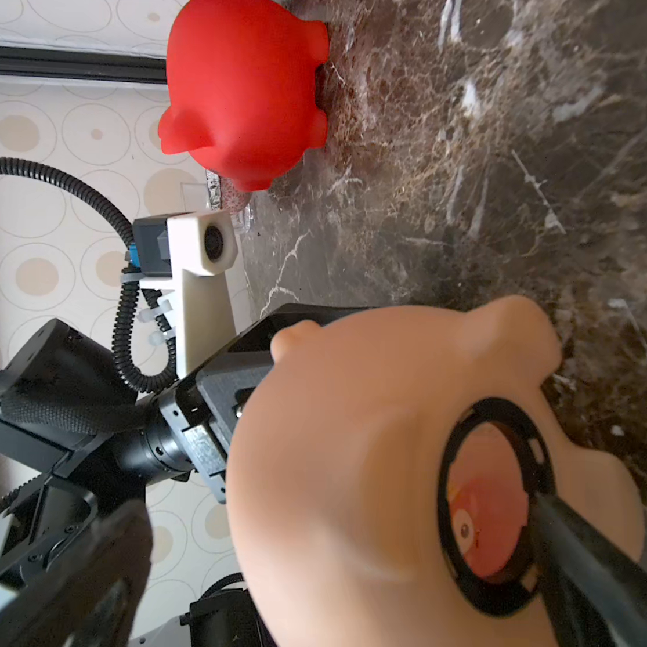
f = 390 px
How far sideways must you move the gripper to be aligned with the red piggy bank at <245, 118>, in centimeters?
6 cm left
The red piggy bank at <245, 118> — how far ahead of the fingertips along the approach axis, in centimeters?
roughly 21 cm
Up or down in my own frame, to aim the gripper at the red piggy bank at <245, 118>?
up
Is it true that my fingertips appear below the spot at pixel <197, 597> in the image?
no
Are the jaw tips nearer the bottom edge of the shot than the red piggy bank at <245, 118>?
yes
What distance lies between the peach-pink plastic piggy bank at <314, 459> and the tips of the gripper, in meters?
roughly 0.02 m
